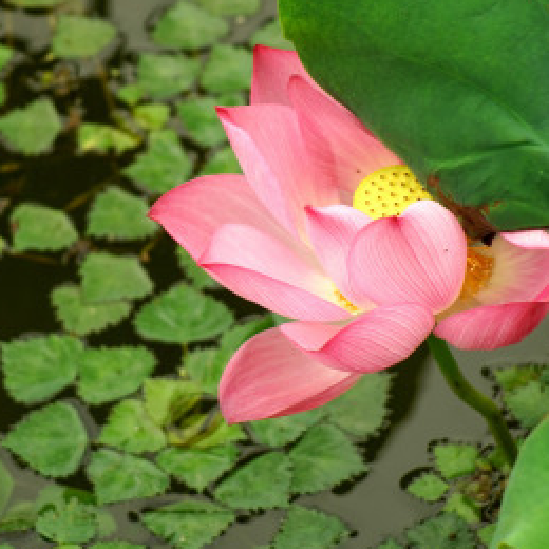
From this photo, how wide is the flower stem, in centimeters?

0.8 centimeters.

distance from camera to the flower stem?
Options: 86.8 centimeters | 21.1 centimeters | 42.8 centimeters | 176.3 centimeters

86.8 centimeters

How much distance separates the camera from the yellow seed pod?
Options: 83.2 centimeters | 50.5 centimeters | 137.1 centimeters

83.2 centimeters

